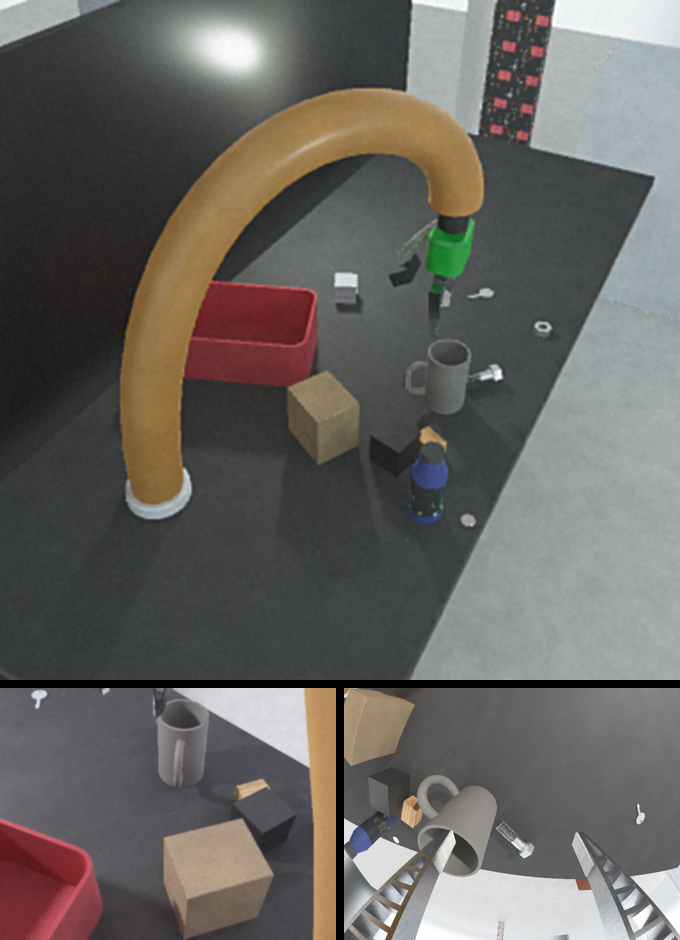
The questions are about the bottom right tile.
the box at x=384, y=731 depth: 4.3 in
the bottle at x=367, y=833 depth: 6.1 in
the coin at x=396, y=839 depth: 9.8 in
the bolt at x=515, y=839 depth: 8.1 in
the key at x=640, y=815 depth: 7.6 in
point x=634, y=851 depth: 9.5 in
